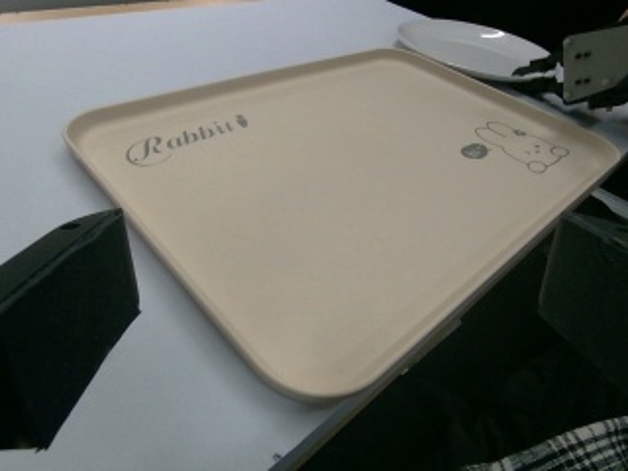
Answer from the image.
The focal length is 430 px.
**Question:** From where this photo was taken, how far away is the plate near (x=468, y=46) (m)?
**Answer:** 0.562 metres

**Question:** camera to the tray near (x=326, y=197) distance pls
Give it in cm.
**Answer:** 27.4 centimetres

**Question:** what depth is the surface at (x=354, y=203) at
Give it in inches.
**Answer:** 10.8 inches

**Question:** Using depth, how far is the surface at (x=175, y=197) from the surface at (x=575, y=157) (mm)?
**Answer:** 326 millimetres

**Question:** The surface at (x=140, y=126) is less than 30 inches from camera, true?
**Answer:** yep

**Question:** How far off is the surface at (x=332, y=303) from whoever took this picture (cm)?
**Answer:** 21.1 centimetres

